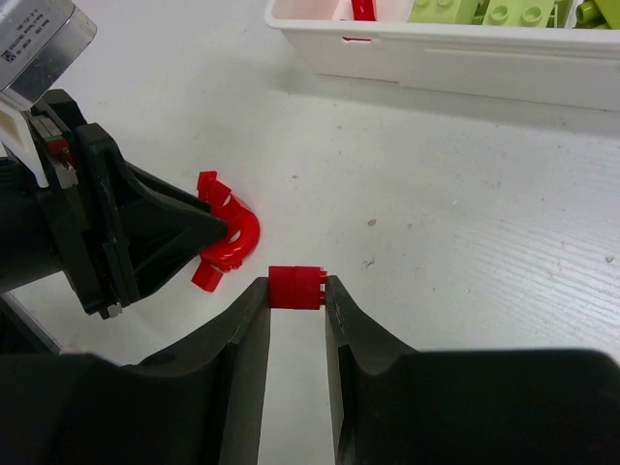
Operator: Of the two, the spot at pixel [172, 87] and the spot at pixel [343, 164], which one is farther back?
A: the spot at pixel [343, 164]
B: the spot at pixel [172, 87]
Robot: B
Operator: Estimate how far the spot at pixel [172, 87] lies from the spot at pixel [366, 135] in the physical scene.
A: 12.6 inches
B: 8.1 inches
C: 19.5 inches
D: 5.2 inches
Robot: B
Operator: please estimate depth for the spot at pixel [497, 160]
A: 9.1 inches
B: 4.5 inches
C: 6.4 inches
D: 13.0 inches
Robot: A
